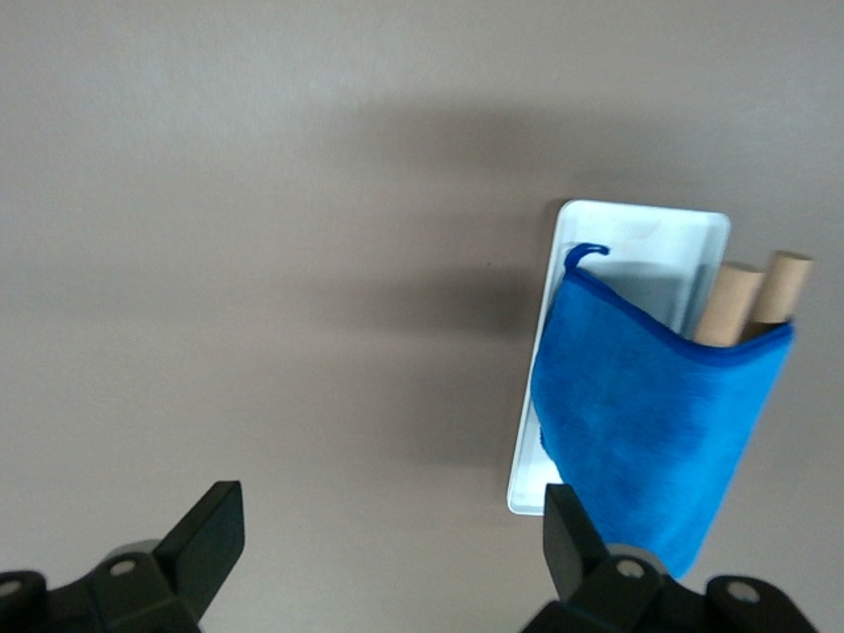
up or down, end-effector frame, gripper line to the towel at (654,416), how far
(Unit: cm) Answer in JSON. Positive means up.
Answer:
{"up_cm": 1.1}
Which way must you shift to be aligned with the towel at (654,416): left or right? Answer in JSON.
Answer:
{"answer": "right"}
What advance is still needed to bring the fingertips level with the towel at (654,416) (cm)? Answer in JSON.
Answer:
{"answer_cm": 7.8}
